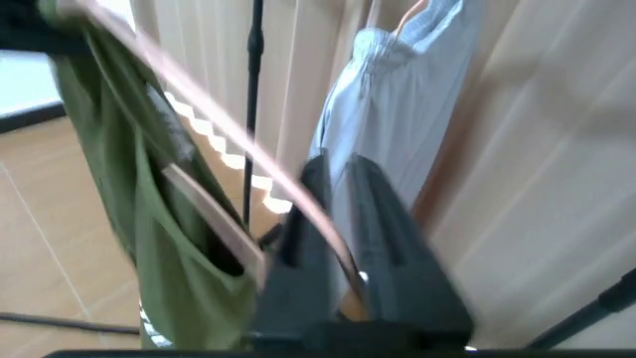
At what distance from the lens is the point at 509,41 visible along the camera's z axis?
0.517 metres

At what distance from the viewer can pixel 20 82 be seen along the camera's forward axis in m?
1.606

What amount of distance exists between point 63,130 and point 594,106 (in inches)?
82.31

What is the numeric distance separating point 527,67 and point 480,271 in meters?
0.540

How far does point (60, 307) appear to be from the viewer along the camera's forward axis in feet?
3.471

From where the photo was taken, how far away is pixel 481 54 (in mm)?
565

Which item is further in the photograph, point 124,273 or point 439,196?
point 124,273

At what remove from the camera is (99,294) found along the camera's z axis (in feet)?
3.612

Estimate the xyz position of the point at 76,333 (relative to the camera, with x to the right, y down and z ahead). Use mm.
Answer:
(-753, 484, 1004)

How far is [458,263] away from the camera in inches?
34.50

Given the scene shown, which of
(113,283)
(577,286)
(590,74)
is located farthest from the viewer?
(113,283)

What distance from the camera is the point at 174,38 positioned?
1.101 m

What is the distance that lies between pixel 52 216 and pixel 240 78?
3.287ft

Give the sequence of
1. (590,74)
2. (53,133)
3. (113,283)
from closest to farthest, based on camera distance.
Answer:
(590,74), (113,283), (53,133)

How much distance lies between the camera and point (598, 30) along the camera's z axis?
1.469 feet

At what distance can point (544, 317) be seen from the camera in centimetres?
79.4

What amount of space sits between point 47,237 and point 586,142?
1669mm

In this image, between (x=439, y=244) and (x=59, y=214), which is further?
(x=59, y=214)

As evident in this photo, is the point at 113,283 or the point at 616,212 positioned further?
the point at 113,283

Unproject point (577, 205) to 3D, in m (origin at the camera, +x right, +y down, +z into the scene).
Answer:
(0.489, 0.049, 0.598)

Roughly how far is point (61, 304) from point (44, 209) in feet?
1.557

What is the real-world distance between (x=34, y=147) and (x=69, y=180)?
1.070 feet

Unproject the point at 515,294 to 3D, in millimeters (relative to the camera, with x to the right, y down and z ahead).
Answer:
(504, 292, 812)
